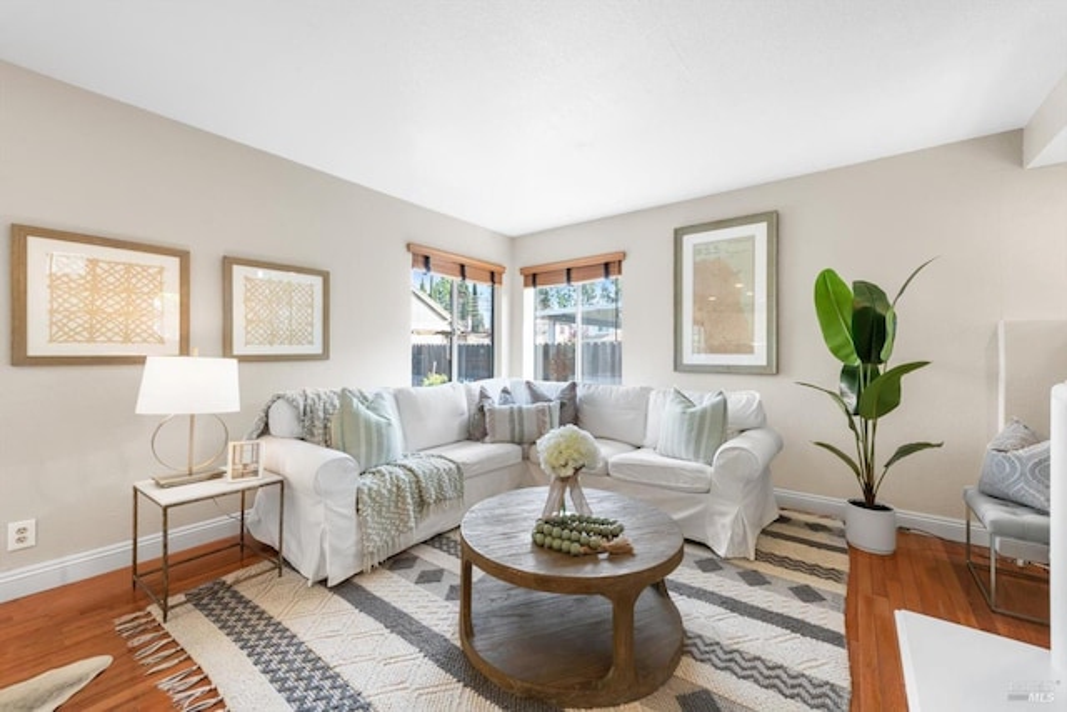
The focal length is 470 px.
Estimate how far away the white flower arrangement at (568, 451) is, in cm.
196.1
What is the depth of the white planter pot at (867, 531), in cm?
263.9
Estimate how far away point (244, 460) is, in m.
2.428
